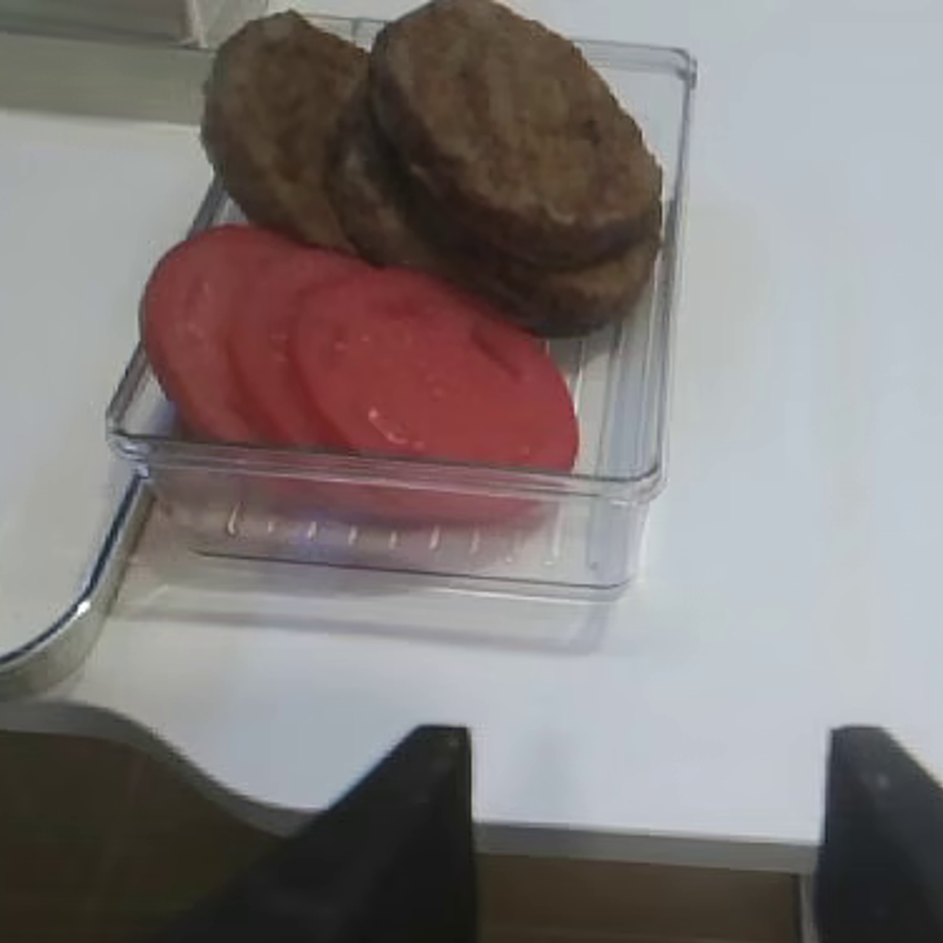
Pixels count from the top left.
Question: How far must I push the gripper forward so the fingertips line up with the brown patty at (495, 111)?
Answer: 27.6 cm

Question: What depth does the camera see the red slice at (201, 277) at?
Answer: 31.9 cm

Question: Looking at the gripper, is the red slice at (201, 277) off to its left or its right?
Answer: left

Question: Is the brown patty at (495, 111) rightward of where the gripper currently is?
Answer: no

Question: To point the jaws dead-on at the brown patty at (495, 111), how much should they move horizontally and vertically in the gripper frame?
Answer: left: 4.5 cm, up: 5.9 cm

